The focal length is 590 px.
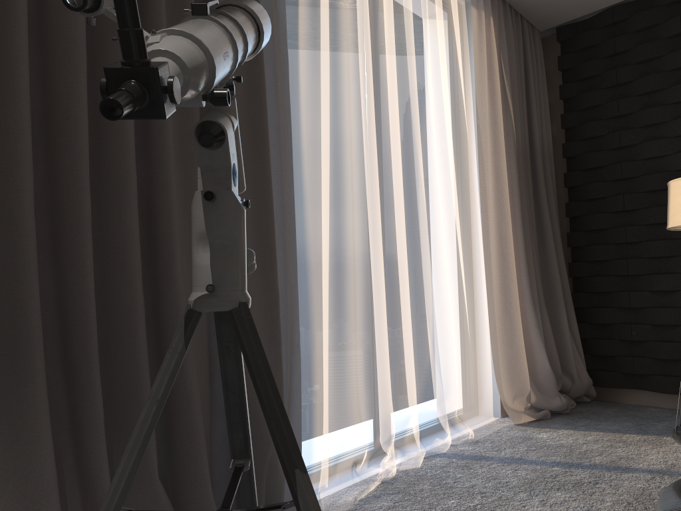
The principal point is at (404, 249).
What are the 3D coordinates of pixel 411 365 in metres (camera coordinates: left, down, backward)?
(-0.03, 0.49, -2.49)

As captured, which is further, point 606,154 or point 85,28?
point 606,154

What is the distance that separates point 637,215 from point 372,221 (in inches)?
77.8

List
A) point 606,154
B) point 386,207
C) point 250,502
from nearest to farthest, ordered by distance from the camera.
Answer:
point 250,502, point 386,207, point 606,154

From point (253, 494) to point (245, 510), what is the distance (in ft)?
0.77

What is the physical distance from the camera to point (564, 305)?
3.59m

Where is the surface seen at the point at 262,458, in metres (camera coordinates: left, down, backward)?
(0.38, 0.55, -1.54)

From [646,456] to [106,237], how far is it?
229 cm

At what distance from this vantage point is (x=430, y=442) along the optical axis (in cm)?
270

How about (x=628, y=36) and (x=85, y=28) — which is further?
(x=628, y=36)

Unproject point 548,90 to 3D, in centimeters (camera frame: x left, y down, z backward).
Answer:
(-101, -112, -410)

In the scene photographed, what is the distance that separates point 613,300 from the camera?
3.66 metres

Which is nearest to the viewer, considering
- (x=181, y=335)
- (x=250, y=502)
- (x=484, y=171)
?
(x=181, y=335)

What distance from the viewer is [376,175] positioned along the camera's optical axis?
7.80 ft

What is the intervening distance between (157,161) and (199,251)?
2.14 feet

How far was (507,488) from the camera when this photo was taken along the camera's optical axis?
2192 mm

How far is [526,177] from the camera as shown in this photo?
11.7 ft

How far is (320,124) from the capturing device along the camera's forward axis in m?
2.15

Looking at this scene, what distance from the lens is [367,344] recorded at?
2.34m

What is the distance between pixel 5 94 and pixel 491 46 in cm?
265

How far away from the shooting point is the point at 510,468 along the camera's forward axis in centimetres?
244

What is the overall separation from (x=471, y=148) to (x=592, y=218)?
105 cm

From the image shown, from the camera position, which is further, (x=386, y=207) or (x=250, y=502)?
(x=386, y=207)
